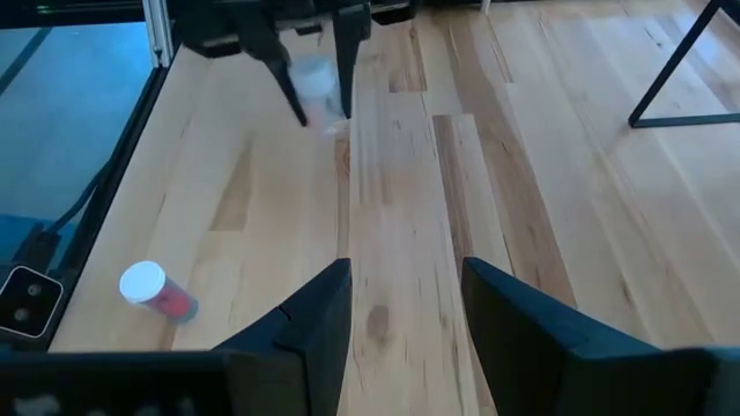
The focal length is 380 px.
Jaw opening for the bottle located at x=312, y=71?
In reality, the bottle located at x=312, y=71 is 3.2 cm wide.
Checking: how far is the bottle located at x=312, y=71 from my camera right now?
The estimated depth of the bottle located at x=312, y=71 from the camera is 28.5 cm.
Please report the distance between the lens and the cap located at x=142, y=277.
The cap located at x=142, y=277 appears at a camera distance of 24.3 cm.
